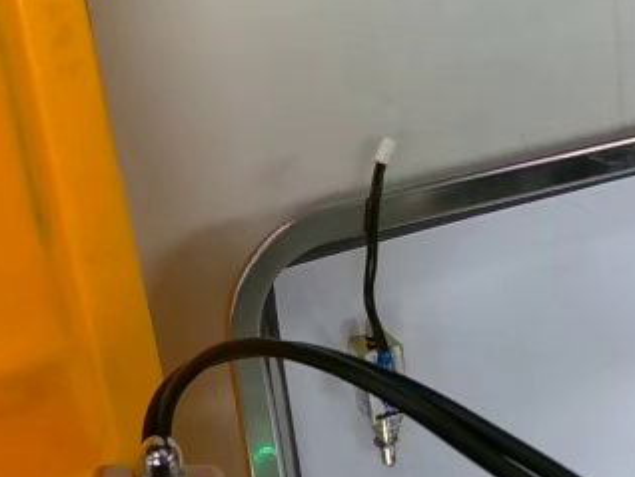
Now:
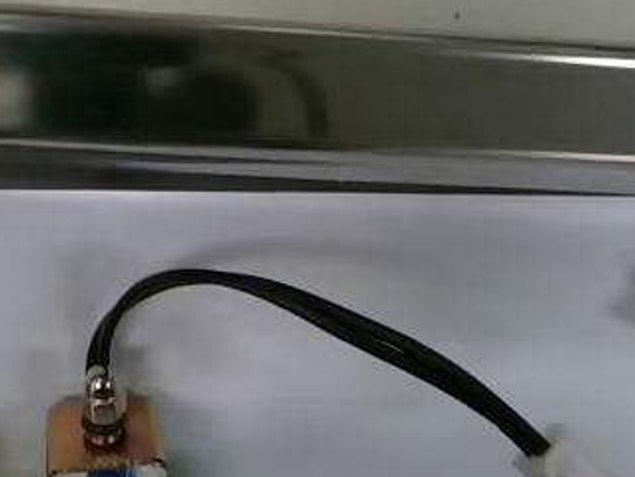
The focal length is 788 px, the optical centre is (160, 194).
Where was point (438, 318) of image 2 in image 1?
[545, 245]
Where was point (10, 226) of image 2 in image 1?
[395, 251]
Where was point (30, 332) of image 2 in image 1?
[406, 289]
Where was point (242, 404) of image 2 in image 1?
[483, 298]
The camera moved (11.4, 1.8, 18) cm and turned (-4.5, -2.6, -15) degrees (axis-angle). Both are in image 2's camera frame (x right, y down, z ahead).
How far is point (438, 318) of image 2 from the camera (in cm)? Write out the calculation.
Same point in image 1: (545, 245)
Lens distortion: small
With the camera's turn undone = (545, 245) rotated by (4.5, 2.6, 15) degrees = (568, 288)
Shift in x = 568 - 438 = 130 px
Pixels from centre = 568 - 160 = 408 px
Depth = (focal length * move right - pixels from centre * move ahead) / shift = (788 * 11.4 - 408 * 18) / 130 = (8983.2 - 7344) / 130 = 1639.2 / 130 = 12.6 cm
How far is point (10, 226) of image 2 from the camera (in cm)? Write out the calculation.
Same point in image 1: (395, 251)
Lens distortion: small
With the camera's turn undone = (395, 251) rotated by (4.5, 2.6, 15) degrees = (418, 254)
Shift in x = 418 - 10 = 408 px
Pixels from centre = 418 - 160 = 258 px
Depth = (focal length * move right - pixels from centre * move ahead) / shift = (788 * 11.4 - 258 * 18) / 408 = (8983.2 - 4644) / 408 = 4339.2 / 408 = 10.6 cm
